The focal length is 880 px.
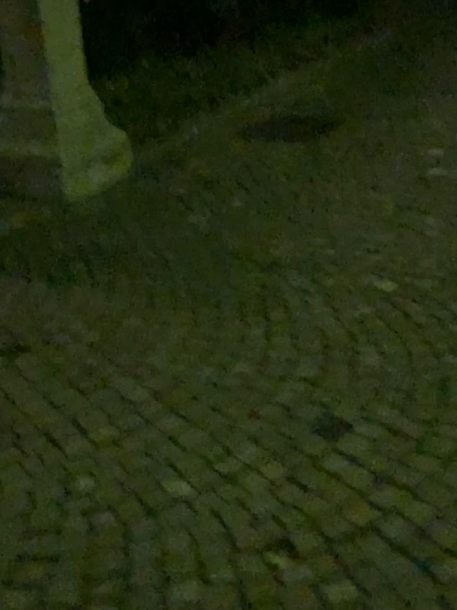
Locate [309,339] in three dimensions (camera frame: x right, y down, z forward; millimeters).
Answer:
(304, 132, 3330)

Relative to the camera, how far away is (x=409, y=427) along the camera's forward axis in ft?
8.98

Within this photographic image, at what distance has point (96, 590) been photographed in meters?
2.18

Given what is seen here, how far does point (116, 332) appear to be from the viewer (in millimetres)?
3518

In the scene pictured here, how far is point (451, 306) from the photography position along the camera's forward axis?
351 cm

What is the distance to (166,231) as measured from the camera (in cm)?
445

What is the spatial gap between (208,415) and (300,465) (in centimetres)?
41

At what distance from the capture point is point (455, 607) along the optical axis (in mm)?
2040

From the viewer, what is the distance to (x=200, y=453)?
2.66 m

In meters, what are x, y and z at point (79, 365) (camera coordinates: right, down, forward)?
(-0.55, 0.22, 3.28)

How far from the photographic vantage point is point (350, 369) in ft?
10.2

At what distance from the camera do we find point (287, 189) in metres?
4.62

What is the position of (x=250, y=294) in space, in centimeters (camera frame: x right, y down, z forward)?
(9, -5, 374)
